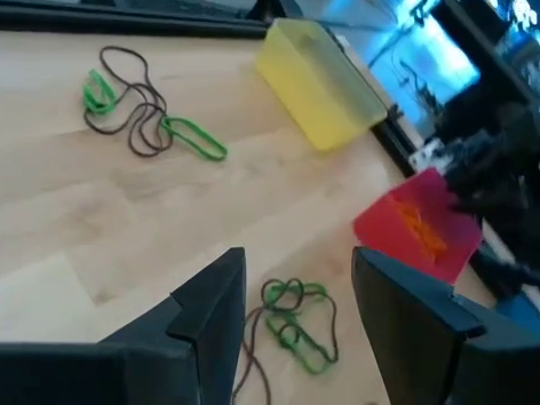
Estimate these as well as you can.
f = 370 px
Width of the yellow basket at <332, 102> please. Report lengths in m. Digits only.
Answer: 0.184
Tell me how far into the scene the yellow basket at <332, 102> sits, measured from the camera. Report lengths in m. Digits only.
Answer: 0.485
